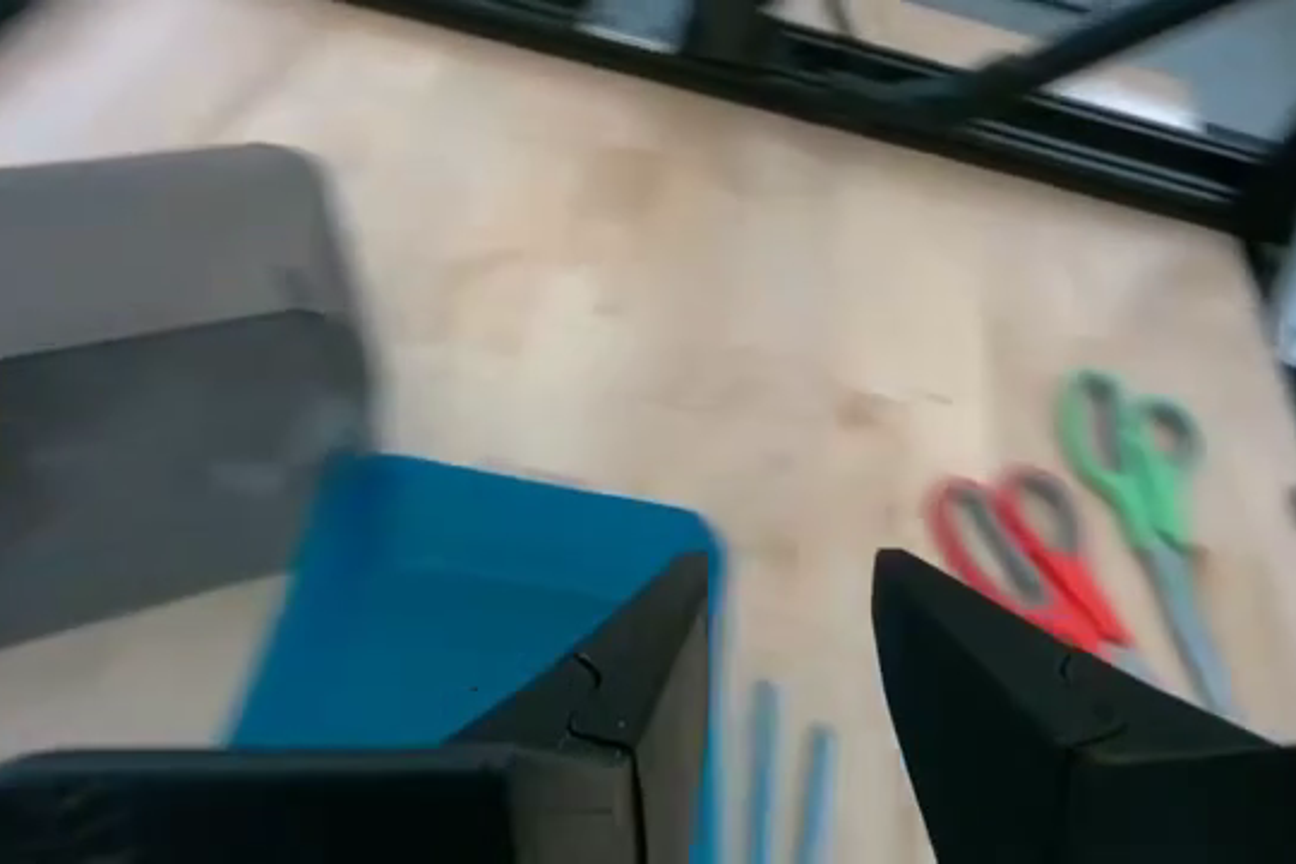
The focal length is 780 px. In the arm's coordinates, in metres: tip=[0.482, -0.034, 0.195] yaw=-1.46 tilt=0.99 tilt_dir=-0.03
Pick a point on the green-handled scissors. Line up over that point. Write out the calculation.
Green-handled scissors: pixel (1131, 440)
Spot straight below the gripper: (627, 822)
Offset right in the image ≈ 0.239 m
Offset up in the image ≈ 0.178 m
Image right, in the arm's axes = (cos(yaw), sin(yaw)) = (cos(-1.46), sin(-1.46)) = (0.111, -0.994)
Image up, in the arm's axes = (-sin(yaw), cos(yaw)) = (0.994, 0.111)
Move = offset right × image right + offset up × image up = 0.239 × (0.111, -0.994) + 0.178 × (0.994, 0.111) = (0.203, -0.218) m
New position = tip + move = (0.482, -0.034) + (0.203, -0.218) = (0.685, -0.252) m
Distance to move = √(0.203² + (-0.218)²) = 0.298 m
Lined up before moving (within 0.02 m)? 0.298 ≥ 0.02, so no
